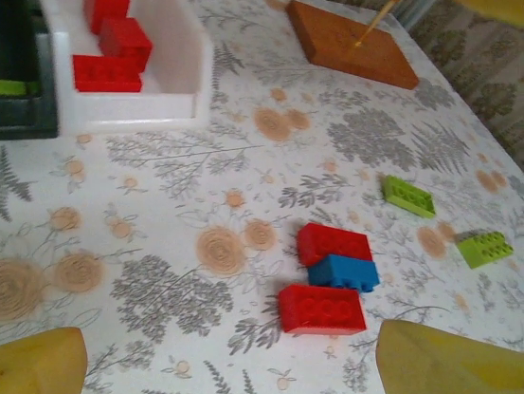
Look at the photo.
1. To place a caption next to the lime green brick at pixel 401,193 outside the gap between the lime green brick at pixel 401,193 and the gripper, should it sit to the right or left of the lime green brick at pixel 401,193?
right
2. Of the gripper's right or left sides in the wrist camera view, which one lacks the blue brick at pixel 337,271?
left
